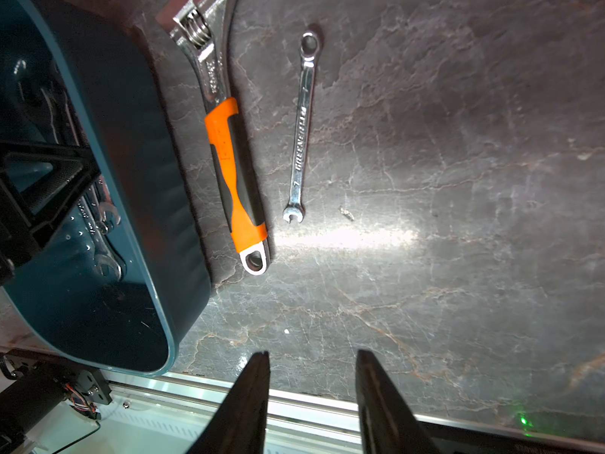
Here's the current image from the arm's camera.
The estimated distance from the box at (138, 156) to the surface at (85, 385) is 0.409 metres.
The box at (138, 156) has a depth from the camera of 0.155 metres.
The range from the camera to the surface at (475, 50) is 0.123 metres.
The depth of the surface at (12, 349) is 0.436 metres.
Of the two, the surface at (85, 385) and the surface at (587, 149), the farther is the surface at (85, 385).
The surface at (352, 203) is at a depth of 0.172 metres.
